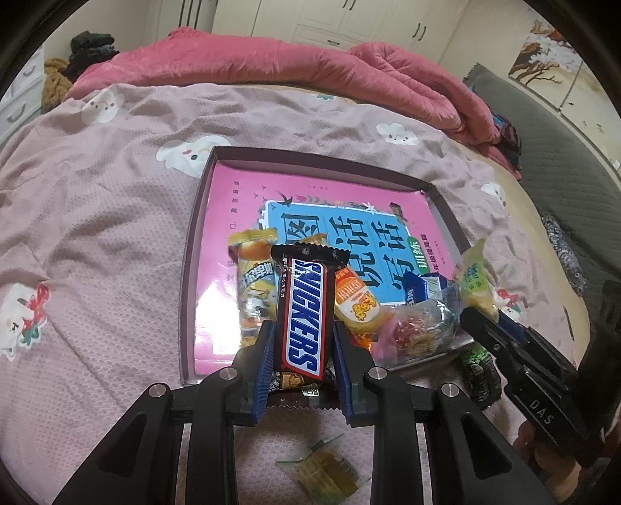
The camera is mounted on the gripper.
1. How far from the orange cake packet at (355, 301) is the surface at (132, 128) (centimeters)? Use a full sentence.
Between the surface at (132, 128) and the orange cake packet at (355, 301), the distance is 36.0 cm.
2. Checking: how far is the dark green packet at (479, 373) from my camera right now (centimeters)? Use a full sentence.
The dark green packet at (479, 373) is at a depth of 17.3 cm.
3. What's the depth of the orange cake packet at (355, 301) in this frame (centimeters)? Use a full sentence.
From the lens, the orange cake packet at (355, 301) is about 16.4 cm away.
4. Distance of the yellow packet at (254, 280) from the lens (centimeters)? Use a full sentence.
Relative to the camera, the yellow packet at (254, 280) sits at a depth of 15.5 cm.
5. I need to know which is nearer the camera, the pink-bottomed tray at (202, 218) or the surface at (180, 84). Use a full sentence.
From the camera's viewpoint, the closer of the pink-bottomed tray at (202, 218) and the surface at (180, 84) is the pink-bottomed tray at (202, 218).
